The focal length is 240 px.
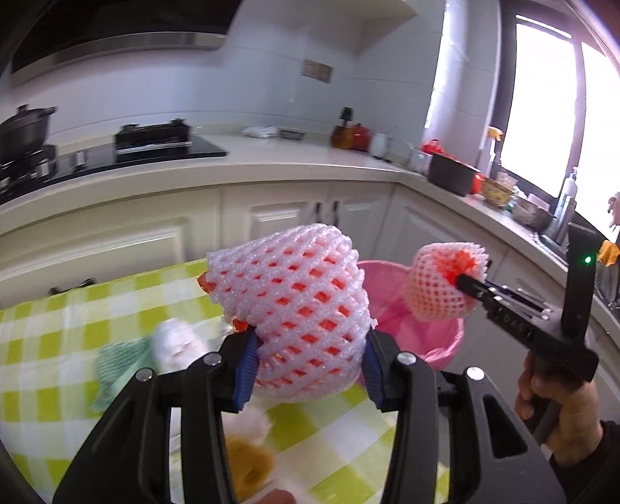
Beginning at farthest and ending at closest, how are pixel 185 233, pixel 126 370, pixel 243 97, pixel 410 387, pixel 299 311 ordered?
1. pixel 243 97
2. pixel 185 233
3. pixel 126 370
4. pixel 299 311
5. pixel 410 387

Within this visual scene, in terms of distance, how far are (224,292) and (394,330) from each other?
1.597 feet

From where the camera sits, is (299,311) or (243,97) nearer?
(299,311)

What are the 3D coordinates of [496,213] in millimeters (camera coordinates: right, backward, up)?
(616, -599, 136)

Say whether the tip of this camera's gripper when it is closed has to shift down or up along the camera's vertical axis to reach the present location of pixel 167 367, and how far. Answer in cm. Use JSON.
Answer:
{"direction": "down", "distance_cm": 9.4}

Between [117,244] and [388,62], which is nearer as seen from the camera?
[117,244]

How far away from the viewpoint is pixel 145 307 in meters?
0.331

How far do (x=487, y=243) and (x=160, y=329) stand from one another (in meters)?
0.775

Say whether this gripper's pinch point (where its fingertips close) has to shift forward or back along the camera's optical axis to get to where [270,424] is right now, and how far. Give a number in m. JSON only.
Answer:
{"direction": "forward", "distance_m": 0.083}

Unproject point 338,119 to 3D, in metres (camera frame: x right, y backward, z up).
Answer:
(0.161, -1.150, 0.736)

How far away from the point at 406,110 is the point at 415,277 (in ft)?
3.154

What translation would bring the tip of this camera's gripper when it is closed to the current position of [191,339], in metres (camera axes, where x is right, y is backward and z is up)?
(-0.139, -0.115, -0.065)

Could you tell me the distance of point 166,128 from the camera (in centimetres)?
46.4

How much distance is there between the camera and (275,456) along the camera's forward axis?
197 millimetres

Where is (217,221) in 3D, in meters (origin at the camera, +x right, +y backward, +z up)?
(-0.193, -0.477, 0.071)

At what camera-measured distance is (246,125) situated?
902mm

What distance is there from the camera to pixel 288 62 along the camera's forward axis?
823mm

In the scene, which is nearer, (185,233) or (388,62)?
(185,233)

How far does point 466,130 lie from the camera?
36.38 inches

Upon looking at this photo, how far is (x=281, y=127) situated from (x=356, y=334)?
111.2cm

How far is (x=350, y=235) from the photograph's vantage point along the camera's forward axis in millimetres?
791

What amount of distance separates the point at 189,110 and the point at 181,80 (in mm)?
136

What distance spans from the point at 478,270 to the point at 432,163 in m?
0.604

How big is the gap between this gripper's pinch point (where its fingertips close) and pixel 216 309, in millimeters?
292

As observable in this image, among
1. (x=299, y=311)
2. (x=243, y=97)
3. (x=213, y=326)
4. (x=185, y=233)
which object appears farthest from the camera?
(x=243, y=97)

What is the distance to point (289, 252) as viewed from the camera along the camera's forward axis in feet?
0.362

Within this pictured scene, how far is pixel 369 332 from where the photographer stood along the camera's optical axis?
102mm
